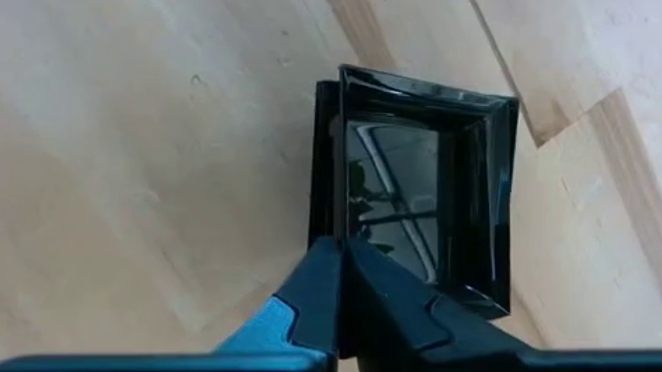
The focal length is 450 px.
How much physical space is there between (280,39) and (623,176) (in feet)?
0.467

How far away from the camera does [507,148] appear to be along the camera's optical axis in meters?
0.136

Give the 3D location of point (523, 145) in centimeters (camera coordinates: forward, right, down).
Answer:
(16.3, 6.8, -1.4)

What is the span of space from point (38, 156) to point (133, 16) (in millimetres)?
45

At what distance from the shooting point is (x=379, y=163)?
13.1cm

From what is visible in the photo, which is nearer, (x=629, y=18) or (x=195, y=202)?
(x=195, y=202)

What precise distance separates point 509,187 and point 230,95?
86 mm

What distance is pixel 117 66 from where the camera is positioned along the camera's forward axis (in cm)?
11.8

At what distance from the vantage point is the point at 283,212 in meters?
0.137

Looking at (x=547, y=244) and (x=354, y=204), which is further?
(x=547, y=244)

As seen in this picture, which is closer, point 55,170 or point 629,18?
point 55,170

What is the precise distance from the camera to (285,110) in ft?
0.439

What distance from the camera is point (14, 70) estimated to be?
110mm

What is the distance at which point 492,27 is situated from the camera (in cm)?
15.4

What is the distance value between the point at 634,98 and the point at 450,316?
15.6 centimetres

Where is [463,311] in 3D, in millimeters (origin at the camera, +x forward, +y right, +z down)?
(70, 20, 19)

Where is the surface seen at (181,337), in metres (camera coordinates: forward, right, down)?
(0.132, -0.044, 0.045)

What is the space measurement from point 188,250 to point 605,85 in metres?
0.159

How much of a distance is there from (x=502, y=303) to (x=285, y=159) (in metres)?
0.077

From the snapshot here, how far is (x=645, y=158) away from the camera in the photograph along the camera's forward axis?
0.600 feet

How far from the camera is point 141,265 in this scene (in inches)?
4.95

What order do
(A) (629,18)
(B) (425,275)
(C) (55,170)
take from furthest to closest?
(A) (629,18) → (B) (425,275) → (C) (55,170)

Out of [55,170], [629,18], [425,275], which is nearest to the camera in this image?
[55,170]
